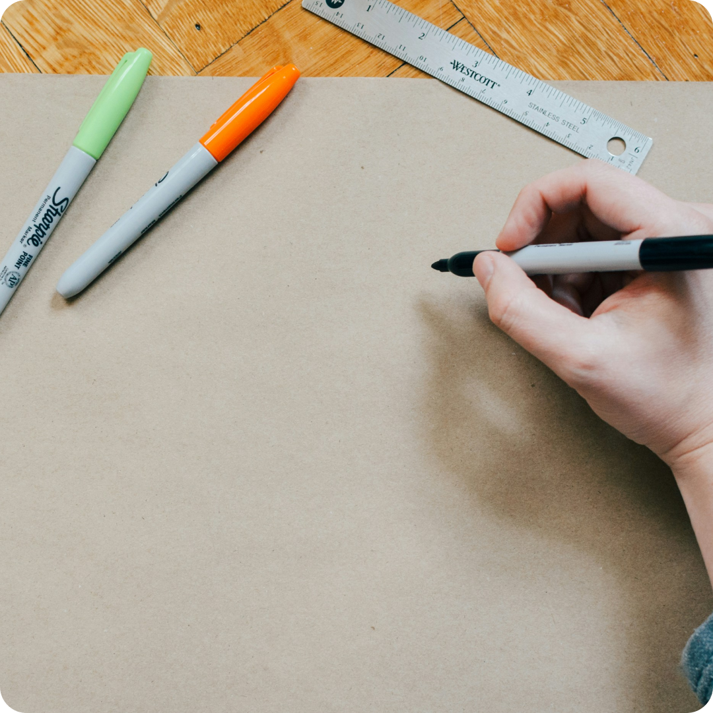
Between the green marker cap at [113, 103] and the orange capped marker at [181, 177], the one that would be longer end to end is the orange capped marker.
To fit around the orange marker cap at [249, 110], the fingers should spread 14mm.
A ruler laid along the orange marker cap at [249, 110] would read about 50mm.
